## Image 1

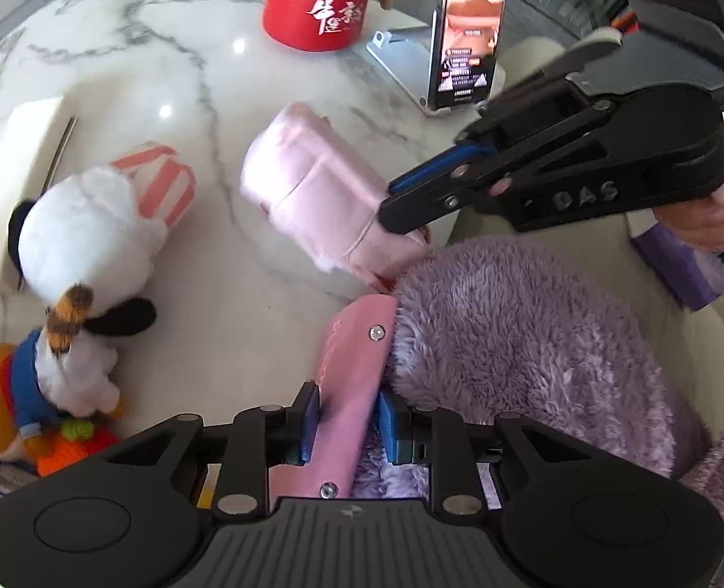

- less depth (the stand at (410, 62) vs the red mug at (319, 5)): the red mug
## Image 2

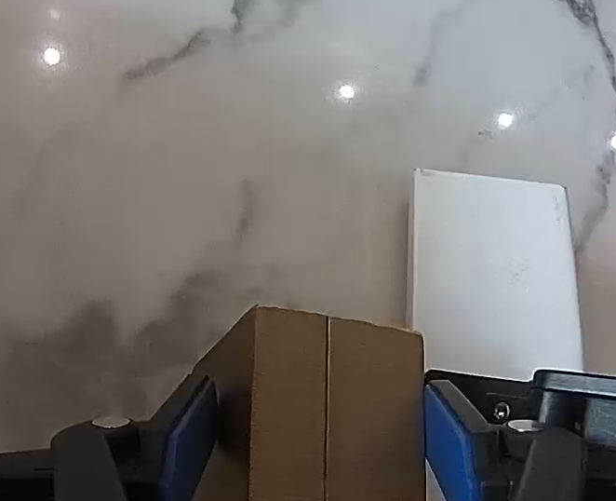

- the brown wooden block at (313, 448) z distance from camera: 131 mm
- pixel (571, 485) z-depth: 82 mm
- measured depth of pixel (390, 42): 292 mm
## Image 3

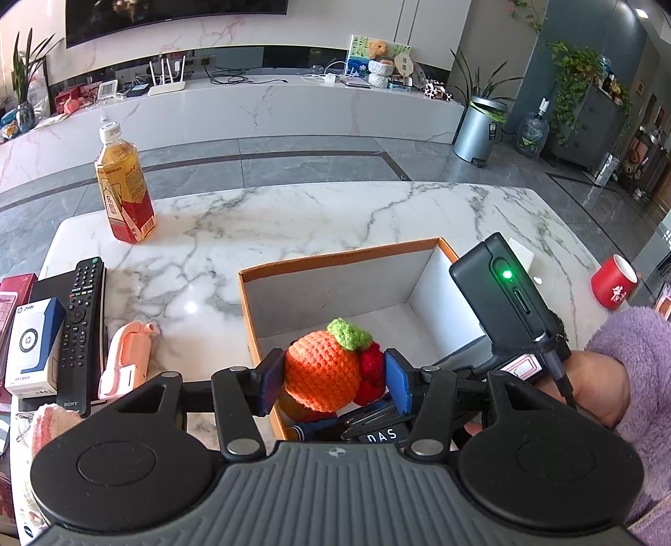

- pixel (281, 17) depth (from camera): 1199 mm
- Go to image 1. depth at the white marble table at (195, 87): 239 mm
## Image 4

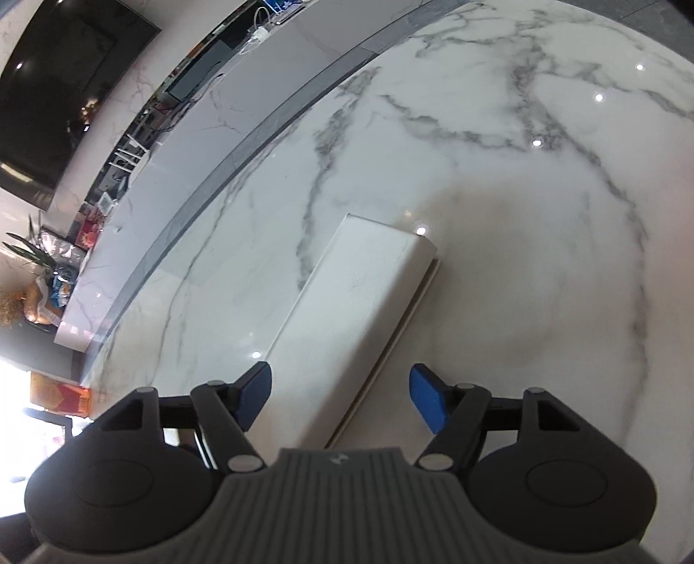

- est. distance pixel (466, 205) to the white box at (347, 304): 91 mm
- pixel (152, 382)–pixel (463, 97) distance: 415 mm
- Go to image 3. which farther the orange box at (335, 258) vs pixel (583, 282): pixel (583, 282)
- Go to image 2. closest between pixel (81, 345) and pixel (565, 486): pixel (565, 486)
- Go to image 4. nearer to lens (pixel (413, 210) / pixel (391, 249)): pixel (391, 249)
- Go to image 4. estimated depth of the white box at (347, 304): 164 mm
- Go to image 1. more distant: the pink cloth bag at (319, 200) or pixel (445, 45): pixel (445, 45)
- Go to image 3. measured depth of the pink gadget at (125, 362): 249 mm
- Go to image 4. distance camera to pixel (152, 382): 317 mm
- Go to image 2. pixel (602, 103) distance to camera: 353 mm
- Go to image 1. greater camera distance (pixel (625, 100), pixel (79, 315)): pixel (79, 315)
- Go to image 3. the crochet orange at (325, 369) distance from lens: 125 mm
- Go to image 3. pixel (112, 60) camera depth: 1020 mm
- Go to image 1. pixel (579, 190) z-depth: 85 mm
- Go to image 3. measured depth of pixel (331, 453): 58 mm
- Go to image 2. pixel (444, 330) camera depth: 199 mm
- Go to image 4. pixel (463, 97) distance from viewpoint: 204 mm
